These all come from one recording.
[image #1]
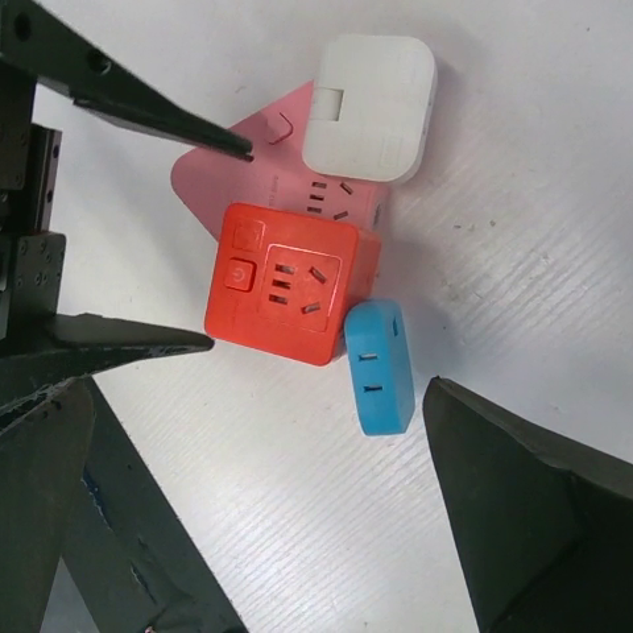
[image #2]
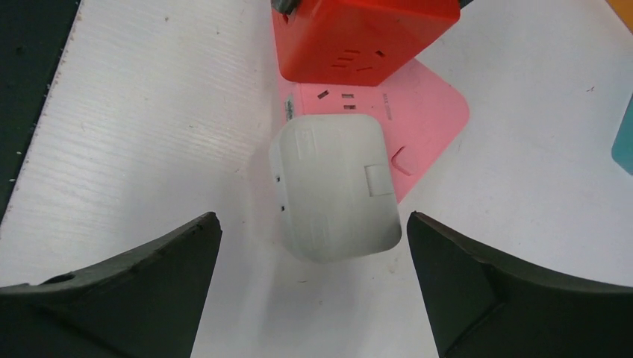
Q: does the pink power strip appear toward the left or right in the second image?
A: right
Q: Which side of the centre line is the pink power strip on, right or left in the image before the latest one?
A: left
